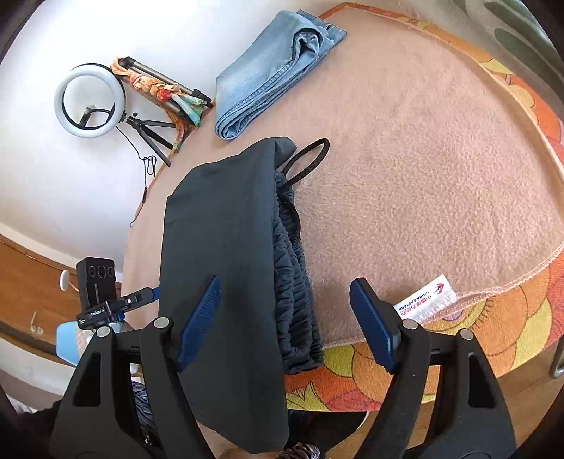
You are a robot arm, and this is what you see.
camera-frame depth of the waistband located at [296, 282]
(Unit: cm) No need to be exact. 13 cm
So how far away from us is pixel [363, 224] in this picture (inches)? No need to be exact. 5 in
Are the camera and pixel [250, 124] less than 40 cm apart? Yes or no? yes
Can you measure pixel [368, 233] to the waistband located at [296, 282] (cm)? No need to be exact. 6 cm
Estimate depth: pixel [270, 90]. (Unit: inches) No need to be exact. 10 in
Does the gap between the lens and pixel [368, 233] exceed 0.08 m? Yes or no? yes
